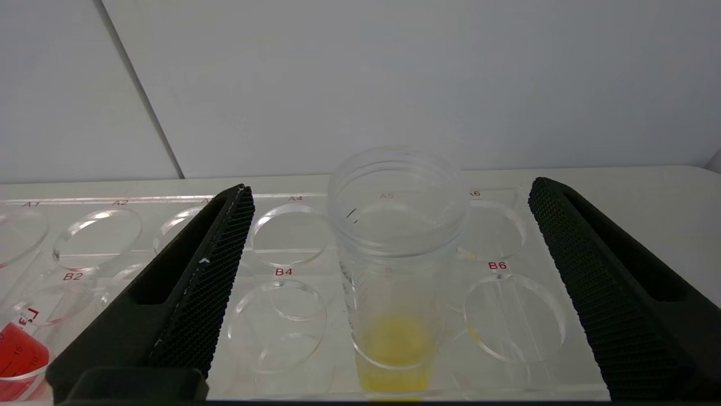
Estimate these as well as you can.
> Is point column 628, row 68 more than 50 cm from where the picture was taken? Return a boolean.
false
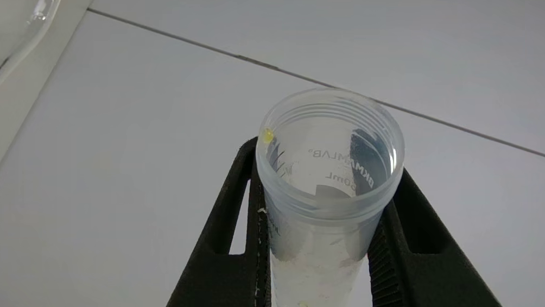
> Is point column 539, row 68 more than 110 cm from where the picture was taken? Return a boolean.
false
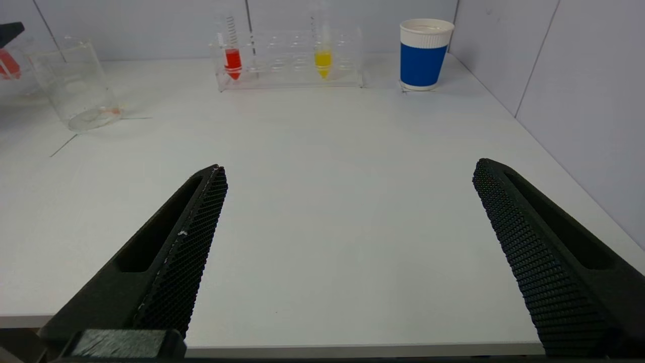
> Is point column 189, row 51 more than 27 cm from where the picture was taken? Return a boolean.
true
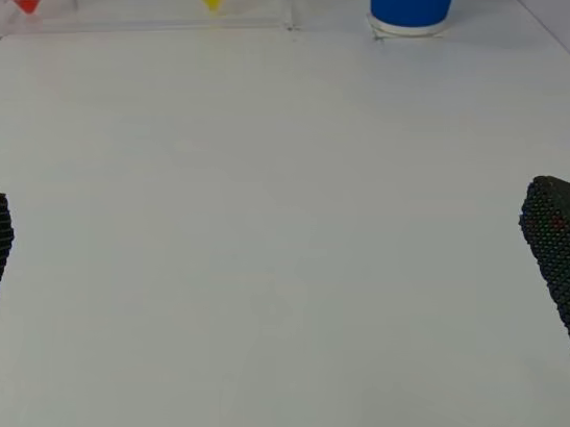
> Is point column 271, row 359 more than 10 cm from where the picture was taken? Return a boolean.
true
